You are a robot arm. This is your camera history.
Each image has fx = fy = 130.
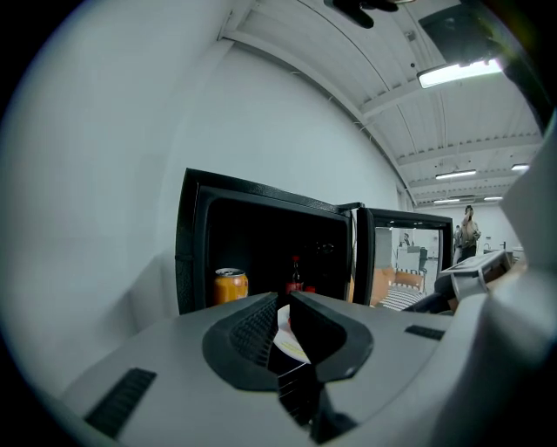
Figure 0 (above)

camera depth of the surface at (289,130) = 87.8 cm.
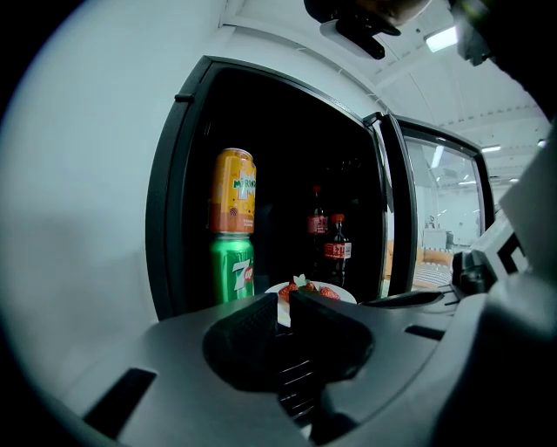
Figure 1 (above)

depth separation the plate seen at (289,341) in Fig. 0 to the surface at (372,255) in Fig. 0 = 10.6 cm.
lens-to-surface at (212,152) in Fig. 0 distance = 58.6 cm.
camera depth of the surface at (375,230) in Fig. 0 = 29.6 cm.
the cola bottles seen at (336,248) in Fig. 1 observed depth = 24.6 cm.
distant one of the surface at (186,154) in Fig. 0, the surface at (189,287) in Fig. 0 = The surface at (186,154) in Fig. 0.
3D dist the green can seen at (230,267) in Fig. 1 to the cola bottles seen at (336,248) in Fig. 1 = 19.8 cm.
